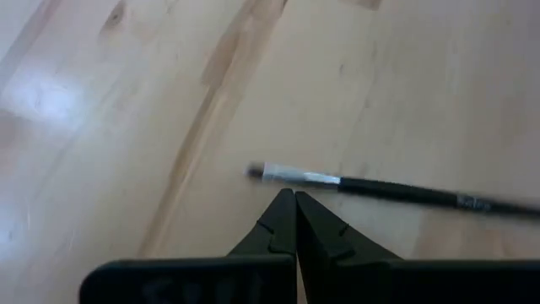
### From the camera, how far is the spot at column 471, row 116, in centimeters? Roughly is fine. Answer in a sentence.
From where the picture was taken, the spot at column 471, row 116 is about 11 cm away.

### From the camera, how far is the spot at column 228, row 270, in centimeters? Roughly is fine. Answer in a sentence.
From where the picture was taken, the spot at column 228, row 270 is about 4 cm away.

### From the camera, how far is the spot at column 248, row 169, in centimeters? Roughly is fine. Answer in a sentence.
From where the picture was taken, the spot at column 248, row 169 is about 12 cm away.

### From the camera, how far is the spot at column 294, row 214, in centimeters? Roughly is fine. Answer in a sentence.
From where the picture was taken, the spot at column 294, row 214 is about 8 cm away.

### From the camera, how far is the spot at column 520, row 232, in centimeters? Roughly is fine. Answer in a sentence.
From where the picture was taken, the spot at column 520, row 232 is about 10 cm away.

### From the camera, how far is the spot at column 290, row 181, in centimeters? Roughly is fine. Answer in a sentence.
From where the picture was taken, the spot at column 290, row 181 is about 11 cm away.

